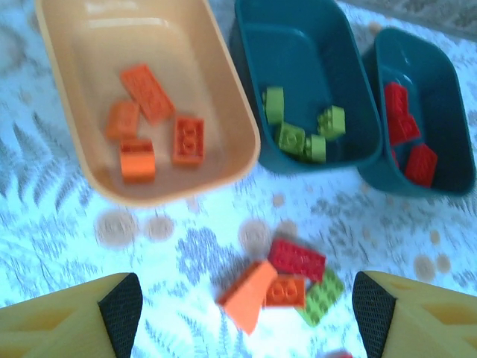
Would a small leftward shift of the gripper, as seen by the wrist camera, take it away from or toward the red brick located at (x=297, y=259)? away from
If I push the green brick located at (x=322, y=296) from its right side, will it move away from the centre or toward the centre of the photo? toward the centre
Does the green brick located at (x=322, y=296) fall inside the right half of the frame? yes
